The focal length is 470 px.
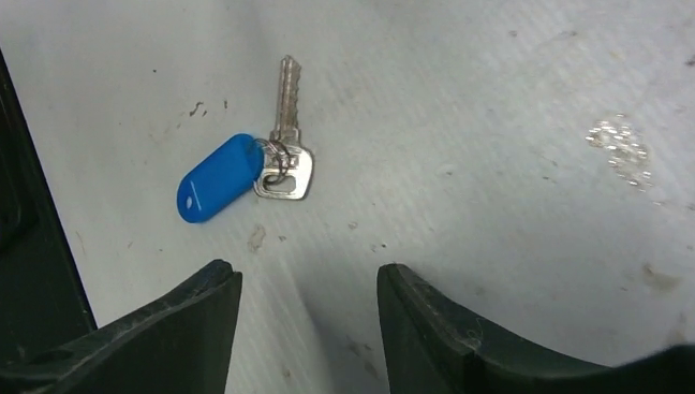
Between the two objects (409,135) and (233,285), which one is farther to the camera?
(409,135)

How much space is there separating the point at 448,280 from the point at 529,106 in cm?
5.7

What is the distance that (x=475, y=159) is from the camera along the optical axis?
0.146 meters

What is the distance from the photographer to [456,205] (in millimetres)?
148

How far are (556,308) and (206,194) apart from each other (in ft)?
0.430

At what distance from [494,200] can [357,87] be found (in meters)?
0.060

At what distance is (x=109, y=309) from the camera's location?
0.216m

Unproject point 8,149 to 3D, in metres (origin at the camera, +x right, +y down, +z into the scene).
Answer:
(-0.189, -0.026, 0.246)

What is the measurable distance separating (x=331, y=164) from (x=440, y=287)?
0.184ft

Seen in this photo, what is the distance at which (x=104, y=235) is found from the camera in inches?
8.63

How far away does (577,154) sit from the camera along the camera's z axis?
13.4 cm

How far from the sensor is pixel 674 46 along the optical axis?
4.95 inches

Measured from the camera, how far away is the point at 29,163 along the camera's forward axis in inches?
9.70

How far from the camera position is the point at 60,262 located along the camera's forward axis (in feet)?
0.760

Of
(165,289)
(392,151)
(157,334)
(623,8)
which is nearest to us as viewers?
(157,334)

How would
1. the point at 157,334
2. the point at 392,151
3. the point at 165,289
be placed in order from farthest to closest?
the point at 165,289 > the point at 392,151 > the point at 157,334

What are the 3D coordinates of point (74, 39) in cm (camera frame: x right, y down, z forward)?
(-14.1, -8.2, 23.3)

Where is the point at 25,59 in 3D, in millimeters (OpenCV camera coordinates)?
(-182, -78, 252)

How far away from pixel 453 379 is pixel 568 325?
79 mm

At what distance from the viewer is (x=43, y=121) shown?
0.799 ft

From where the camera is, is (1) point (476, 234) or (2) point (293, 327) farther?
(2) point (293, 327)

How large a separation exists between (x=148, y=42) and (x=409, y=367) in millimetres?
185
